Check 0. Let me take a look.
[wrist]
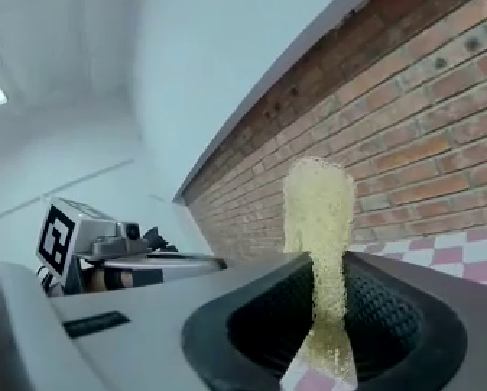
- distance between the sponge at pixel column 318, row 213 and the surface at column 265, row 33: 24 inches
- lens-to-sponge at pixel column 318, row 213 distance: 4 inches
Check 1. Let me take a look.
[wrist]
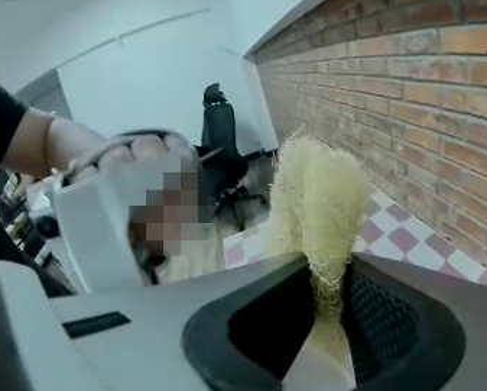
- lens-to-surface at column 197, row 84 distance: 111 inches
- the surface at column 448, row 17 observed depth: 7 inches
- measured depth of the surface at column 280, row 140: 105 inches
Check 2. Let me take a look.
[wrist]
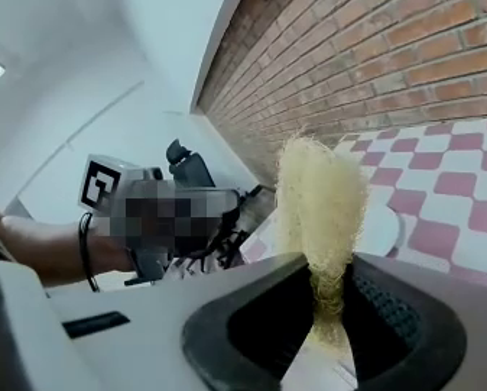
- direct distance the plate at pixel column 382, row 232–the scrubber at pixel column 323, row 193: 15 inches
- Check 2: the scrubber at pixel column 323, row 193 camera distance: 4 inches
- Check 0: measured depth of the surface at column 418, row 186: 19 inches
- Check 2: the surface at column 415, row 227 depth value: 12 inches
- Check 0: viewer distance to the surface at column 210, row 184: 74 inches
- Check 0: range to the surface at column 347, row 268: 4 inches
